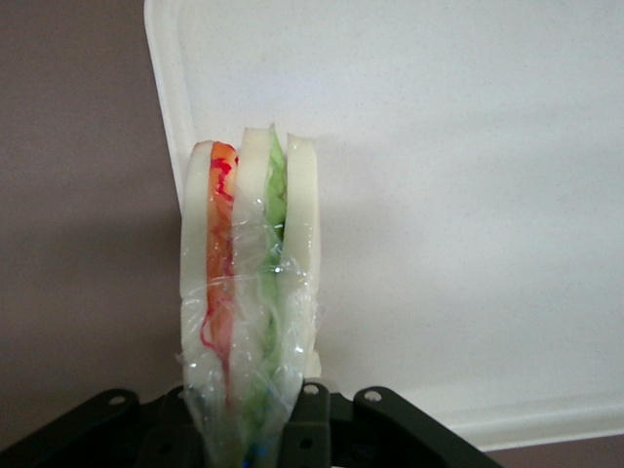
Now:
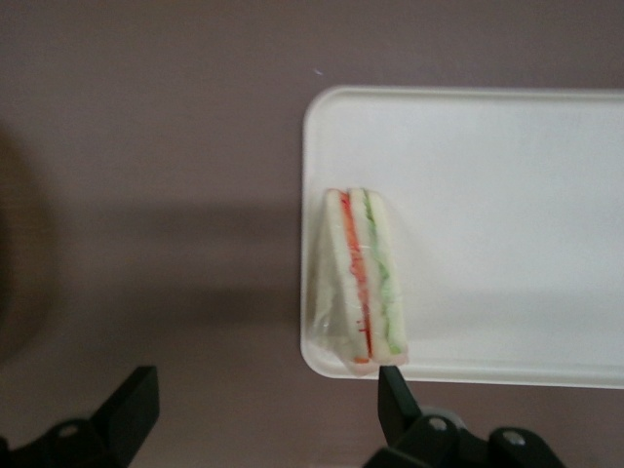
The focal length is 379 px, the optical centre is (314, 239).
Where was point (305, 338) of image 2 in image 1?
hidden
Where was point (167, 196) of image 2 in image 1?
out of view
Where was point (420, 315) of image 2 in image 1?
[420, 340]
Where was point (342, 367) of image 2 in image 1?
hidden
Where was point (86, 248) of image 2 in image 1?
out of view
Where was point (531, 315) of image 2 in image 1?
[603, 312]
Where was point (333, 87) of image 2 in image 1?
out of view
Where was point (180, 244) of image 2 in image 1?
out of view
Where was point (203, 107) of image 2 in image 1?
out of view
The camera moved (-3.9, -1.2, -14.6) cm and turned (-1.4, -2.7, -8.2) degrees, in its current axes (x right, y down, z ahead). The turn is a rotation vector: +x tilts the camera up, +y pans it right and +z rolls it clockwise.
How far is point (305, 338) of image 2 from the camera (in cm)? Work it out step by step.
Match in image 1: hidden, so can't triangulate
Estimated depth ≈ 36.0 cm
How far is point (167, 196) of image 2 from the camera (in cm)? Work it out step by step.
Match in image 1: out of view, so can't triangulate
Estimated depth ≈ 34.2 cm
